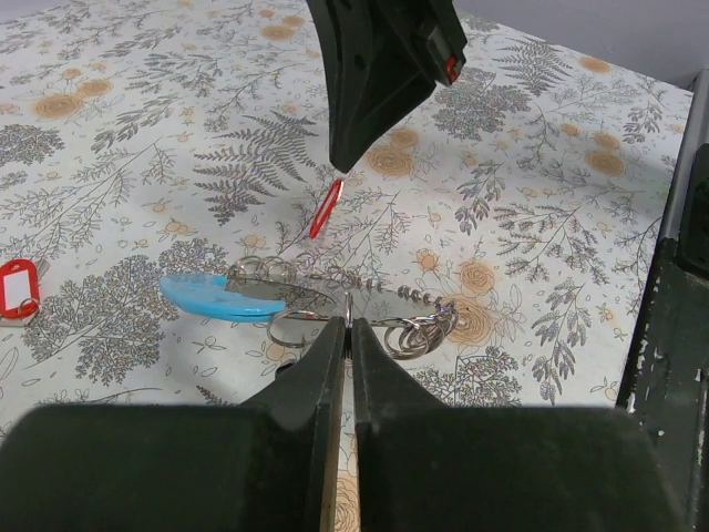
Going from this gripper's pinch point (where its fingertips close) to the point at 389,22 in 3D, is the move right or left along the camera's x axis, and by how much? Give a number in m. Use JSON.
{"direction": "right", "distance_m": 0.019}

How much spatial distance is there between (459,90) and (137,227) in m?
0.367

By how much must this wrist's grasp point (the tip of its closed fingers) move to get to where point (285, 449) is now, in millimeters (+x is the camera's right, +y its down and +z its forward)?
(-4, 0, -104)

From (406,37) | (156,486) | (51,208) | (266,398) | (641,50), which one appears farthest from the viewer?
(641,50)

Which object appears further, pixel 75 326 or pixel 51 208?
pixel 51 208

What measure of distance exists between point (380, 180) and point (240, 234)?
0.430 feet

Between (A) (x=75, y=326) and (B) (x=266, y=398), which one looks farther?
(A) (x=75, y=326)

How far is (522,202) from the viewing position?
1.242ft

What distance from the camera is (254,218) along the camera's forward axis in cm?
33.6

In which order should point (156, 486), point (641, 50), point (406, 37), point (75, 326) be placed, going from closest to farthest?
1. point (156, 486)
2. point (406, 37)
3. point (75, 326)
4. point (641, 50)

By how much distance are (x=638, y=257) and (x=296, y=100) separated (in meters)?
0.348

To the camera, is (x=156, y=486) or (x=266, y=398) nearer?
(x=156, y=486)

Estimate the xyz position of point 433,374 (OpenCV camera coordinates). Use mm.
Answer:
(48, 64, 271)

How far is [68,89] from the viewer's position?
41.6 centimetres

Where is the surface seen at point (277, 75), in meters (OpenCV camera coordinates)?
(-0.087, -0.213, 0.466)

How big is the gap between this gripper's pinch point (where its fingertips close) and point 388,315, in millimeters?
146

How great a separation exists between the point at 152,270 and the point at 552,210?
327 mm

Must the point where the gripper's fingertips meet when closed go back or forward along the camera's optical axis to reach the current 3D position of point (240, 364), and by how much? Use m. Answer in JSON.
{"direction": "forward", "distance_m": 0.113}

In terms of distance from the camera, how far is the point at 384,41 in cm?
22.2

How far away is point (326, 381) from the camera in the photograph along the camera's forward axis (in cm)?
9.0

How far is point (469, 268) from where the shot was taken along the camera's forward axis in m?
0.327

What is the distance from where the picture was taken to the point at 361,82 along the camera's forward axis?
23.2 cm

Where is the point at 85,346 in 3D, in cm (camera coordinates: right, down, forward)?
(-16.5, 4.5, 25.9)

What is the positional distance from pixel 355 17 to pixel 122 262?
0.728 feet

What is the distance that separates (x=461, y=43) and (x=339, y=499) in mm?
253

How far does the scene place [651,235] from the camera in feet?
1.212

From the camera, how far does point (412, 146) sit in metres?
0.412
